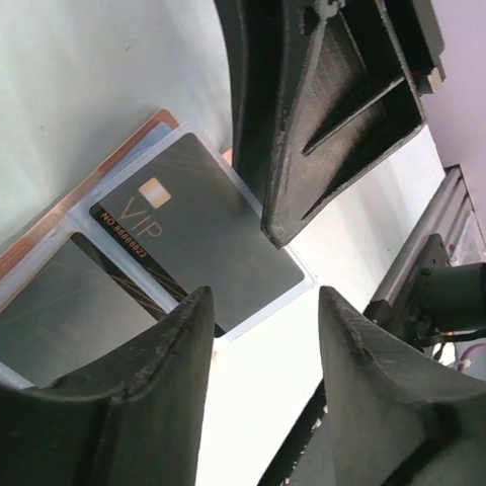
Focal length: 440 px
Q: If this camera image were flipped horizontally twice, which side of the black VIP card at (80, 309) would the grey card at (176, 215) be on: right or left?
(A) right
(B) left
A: A
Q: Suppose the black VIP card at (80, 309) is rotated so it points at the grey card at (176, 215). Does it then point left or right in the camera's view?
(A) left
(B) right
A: B
